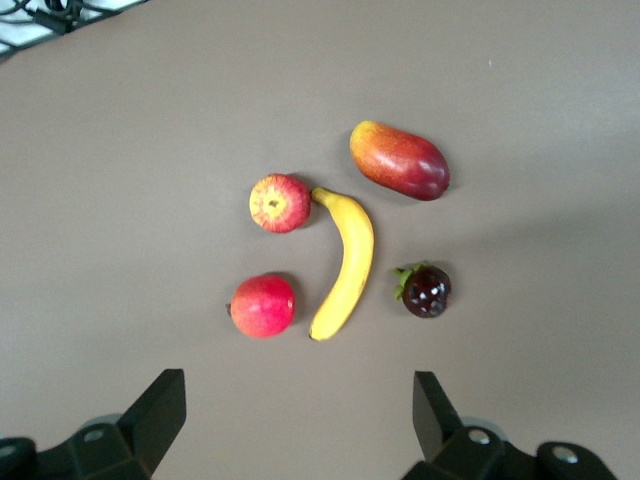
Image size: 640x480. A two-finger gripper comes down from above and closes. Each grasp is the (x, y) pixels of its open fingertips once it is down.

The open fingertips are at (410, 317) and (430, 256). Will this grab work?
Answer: Yes

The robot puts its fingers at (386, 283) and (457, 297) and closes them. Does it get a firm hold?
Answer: Yes

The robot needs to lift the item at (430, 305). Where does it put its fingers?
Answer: [[386, 296], [458, 278]]

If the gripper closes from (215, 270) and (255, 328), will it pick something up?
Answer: No

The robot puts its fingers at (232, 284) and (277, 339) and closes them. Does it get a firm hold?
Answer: Yes

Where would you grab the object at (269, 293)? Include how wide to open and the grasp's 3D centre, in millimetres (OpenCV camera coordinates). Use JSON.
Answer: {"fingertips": [[239, 278], [289, 331]], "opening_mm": 90, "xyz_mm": [-73, 76, 482]}

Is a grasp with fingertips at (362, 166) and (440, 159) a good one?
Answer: No

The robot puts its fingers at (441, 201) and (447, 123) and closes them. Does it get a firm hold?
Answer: No

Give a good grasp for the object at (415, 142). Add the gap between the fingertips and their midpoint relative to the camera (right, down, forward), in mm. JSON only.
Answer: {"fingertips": [[384, 197], [413, 125]], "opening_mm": 85, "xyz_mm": [85, -93, 438]}

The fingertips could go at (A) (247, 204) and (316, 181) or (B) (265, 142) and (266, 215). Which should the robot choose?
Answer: A

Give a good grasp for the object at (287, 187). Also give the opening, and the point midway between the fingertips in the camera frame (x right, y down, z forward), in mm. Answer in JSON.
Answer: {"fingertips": [[278, 165], [290, 239]], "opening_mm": 88, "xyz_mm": [-46, -49, 462]}

